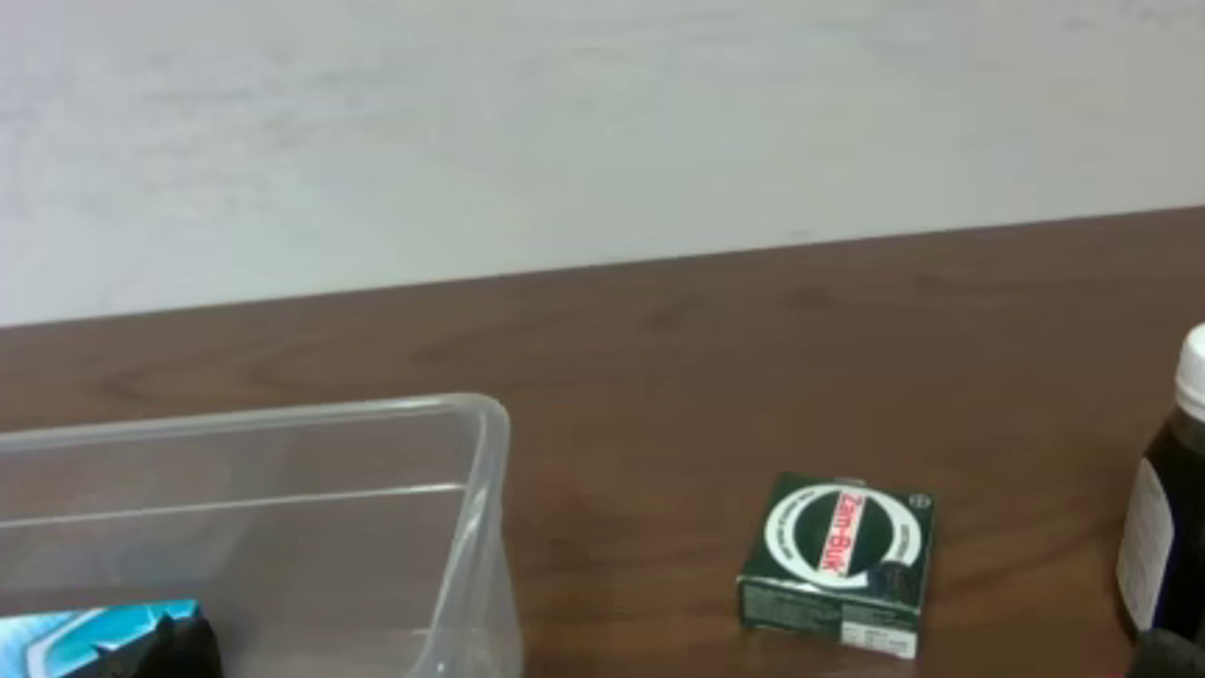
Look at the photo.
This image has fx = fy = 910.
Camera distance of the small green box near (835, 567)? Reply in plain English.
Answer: The distance from the camera to the small green box near (835, 567) is 31.5 centimetres.
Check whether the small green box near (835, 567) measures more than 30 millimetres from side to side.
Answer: yep
